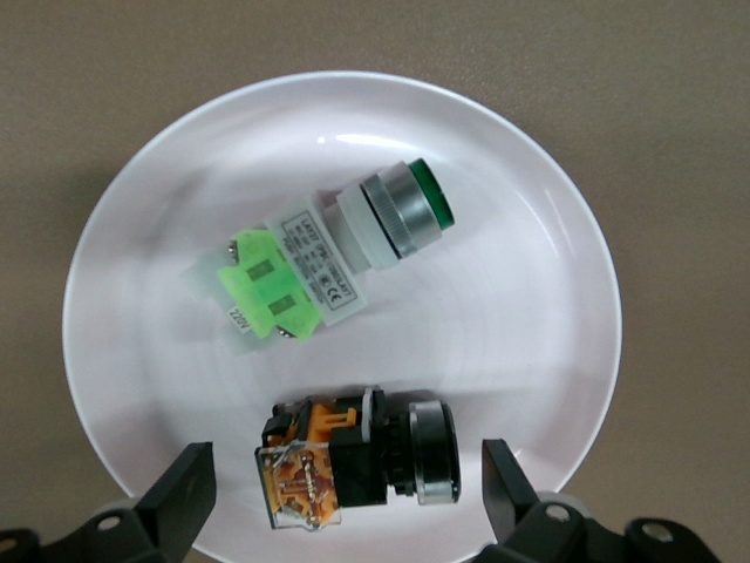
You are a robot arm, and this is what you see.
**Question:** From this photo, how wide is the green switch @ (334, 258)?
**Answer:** roughly 36mm

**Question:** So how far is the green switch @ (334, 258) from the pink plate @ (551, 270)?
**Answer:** roughly 78mm

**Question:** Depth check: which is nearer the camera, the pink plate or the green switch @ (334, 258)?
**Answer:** the green switch

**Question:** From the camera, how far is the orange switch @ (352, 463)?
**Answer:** roughly 148mm

